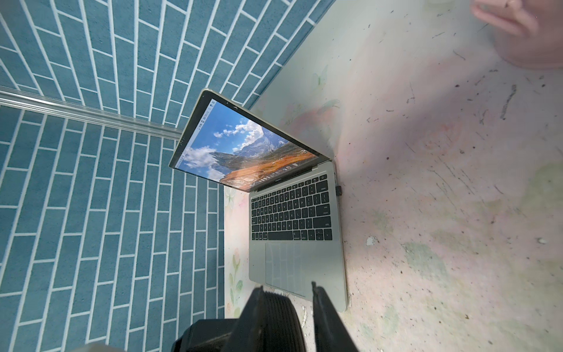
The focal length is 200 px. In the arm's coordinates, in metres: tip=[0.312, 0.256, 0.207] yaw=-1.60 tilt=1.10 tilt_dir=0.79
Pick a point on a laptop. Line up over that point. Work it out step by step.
Laptop: pixel (231, 149)
Going straight down, the gripper lands at: (442, 257)
Offset right in the image ≈ -0.225 m
Offset up in the image ≈ 0.143 m
Image right, in the arm's axes = (cos(yaw), sin(yaw)) = (cos(-1.60), sin(-1.60)) = (-0.029, -1.000)
Image up, in the arm's axes = (-sin(yaw), cos(yaw)) = (1.000, -0.029)
Move = offset right × image right + offset up × image up = -0.225 × (-0.029, -1.000) + 0.143 × (1.000, -0.029) = (0.150, 0.221) m
Target = tip + move = (0.312, 0.256) + (0.150, 0.221) = (0.462, 0.477) m
Length of the move = √(0.150² + 0.221²) = 0.267 m
Lined up before the move (within 0.02 m)? 0.267 ≥ 0.02, so no
